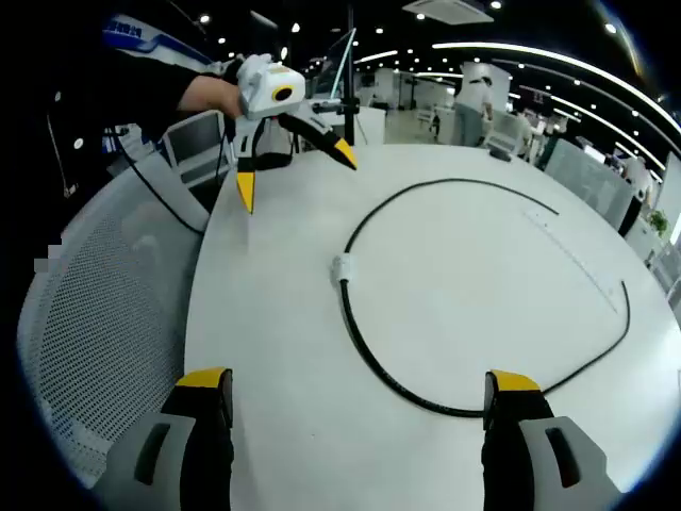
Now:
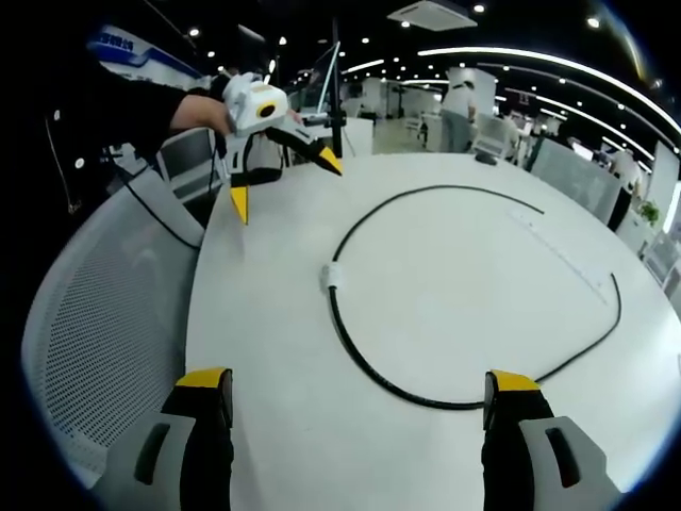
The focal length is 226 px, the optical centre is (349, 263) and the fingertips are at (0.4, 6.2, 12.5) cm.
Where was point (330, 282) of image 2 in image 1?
[341, 275]
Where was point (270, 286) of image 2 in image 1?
[278, 277]
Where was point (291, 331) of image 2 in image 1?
[298, 326]
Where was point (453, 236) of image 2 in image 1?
[469, 232]
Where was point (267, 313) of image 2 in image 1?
[274, 305]
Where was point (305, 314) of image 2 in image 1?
[315, 308]
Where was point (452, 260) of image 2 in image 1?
[467, 257]
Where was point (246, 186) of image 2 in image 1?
[253, 172]
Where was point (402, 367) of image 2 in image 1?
[415, 369]
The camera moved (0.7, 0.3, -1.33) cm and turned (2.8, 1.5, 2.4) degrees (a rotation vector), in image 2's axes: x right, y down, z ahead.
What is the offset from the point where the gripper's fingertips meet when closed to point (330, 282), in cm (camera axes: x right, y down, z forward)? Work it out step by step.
Same point in image 1: (341, 275)
Lens distortion: small
With the camera's turn undone = (341, 275) rotated by (-2.8, -1.5, -2.4) degrees = (336, 287)
Parallax in x = 336 - 330 = 6 px, too small to triangulate
Depth by eye ≈ 24.5 cm
Right of the camera = (x - centre x) * depth / focal length = (330 - 349) * 24.5 / 226 = -2.1 cm
Down from the camera = (y - centre y) * depth / focal length = (282 - 263) * 24.5 / 226 = 2.1 cm
From the fingertips = (right, down, depth) - fingertips = (-2.1, 2.1, 24.5) - (0.4, 6.2, 12.5) = (-2.5, -4.1, 12.0) cm
Would the fingertips close on that exact spot? no
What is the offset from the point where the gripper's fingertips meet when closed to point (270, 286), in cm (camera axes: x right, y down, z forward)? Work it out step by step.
Same point in image 1: (278, 277)
Lens distortion: small
With the camera's turn undone = (278, 277) rotated by (-2.8, -1.5, -2.4) degrees = (272, 291)
Parallax in y = 291 - 286 = 5 px, too small to triangulate
Depth by eye ≈ 24.7 cm
Right of the camera ≈ -9.0 cm
Down from the camera ≈ 2.7 cm
From the fingertips = (right, down, depth) - fingertips = (-9.0, 2.7, 24.7) - (0.4, 6.2, 12.5) = (-9.4, -3.5, 12.2) cm
Would the fingertips close on that exact spot? no
